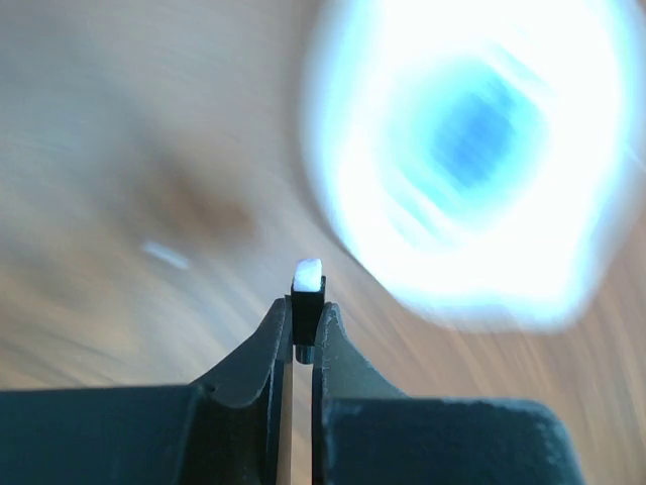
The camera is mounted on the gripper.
Is it the case that the surface at (521,378) lies farther from the camera than the surface at (4,221)?
Yes

